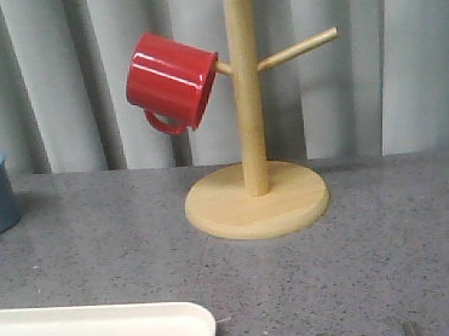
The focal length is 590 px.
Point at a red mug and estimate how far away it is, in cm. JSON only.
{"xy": [170, 82], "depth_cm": 51.5}
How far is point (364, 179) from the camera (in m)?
0.639
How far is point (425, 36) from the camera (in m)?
0.615
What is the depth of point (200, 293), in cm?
49.5
